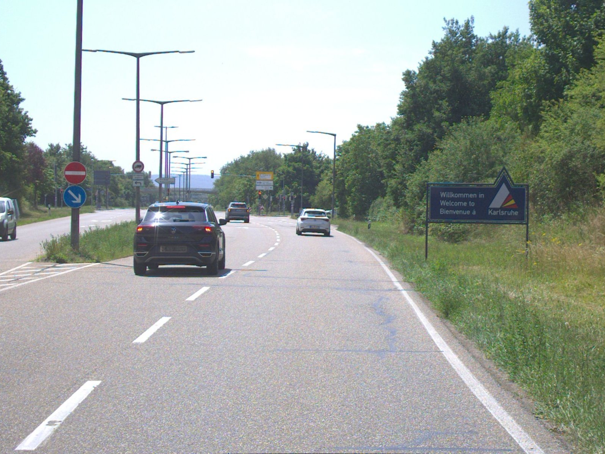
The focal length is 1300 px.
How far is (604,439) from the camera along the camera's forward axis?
8027 millimetres

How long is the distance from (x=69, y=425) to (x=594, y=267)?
1861 cm

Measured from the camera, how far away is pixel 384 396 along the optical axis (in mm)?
10218

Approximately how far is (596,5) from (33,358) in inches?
1665

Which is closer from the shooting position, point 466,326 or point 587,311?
point 466,326

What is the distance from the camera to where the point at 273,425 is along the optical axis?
897cm

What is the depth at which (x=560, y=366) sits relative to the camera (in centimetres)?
1139

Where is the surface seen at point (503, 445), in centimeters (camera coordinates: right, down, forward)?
(129, 139, 831)

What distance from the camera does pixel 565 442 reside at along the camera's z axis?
8435 mm

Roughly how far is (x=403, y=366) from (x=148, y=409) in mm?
3445

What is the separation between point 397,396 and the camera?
1029cm

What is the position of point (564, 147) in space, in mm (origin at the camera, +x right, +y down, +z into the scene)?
(9411, -2831, 46466)

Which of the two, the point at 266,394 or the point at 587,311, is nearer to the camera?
the point at 266,394

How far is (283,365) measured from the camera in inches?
481

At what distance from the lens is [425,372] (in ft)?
38.6

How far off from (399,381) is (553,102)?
43990 mm

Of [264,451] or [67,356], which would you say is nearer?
[264,451]

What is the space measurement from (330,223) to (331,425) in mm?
59181

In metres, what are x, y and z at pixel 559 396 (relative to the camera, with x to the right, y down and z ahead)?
(1.95, 1.28, 9.84)

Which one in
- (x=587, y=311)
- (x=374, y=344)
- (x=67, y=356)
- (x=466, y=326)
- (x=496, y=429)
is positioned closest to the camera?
(x=496, y=429)

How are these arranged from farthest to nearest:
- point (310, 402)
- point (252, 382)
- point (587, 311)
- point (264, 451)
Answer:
point (587, 311)
point (252, 382)
point (310, 402)
point (264, 451)

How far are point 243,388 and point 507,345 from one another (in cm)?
359

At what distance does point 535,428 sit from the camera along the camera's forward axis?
8.77 metres
